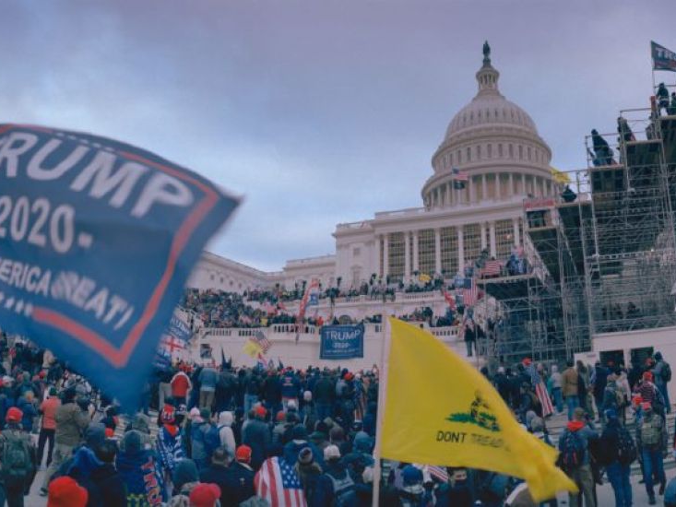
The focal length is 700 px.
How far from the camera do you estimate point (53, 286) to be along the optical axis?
10.9ft

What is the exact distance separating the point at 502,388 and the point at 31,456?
13.6 metres

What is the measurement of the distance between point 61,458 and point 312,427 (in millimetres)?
3840

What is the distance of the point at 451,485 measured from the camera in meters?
7.08

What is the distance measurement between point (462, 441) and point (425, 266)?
69.5 metres

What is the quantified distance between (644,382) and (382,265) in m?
62.7

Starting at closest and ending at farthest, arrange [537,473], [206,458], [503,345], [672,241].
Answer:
[537,473], [206,458], [672,241], [503,345]

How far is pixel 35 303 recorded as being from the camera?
10.9 feet

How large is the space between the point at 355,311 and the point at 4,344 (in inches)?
1010

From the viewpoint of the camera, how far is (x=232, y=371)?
77.6 feet

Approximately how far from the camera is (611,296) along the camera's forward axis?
1187 inches

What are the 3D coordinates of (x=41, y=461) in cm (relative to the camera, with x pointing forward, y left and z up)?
(1204, 530, -373)

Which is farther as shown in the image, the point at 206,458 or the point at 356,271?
the point at 356,271

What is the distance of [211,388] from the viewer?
1719cm

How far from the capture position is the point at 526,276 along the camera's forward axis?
30.5 meters

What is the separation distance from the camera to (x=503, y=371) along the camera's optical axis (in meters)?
19.6

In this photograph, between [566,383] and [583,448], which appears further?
[566,383]

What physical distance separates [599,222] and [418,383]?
27.6 meters

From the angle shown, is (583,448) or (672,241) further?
(672,241)

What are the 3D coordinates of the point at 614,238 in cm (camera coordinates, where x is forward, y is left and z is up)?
(3174, -1184, 65)

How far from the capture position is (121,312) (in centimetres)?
318

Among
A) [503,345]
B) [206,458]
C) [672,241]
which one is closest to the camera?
[206,458]

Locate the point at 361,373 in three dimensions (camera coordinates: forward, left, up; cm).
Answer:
(2062, -64, -352)
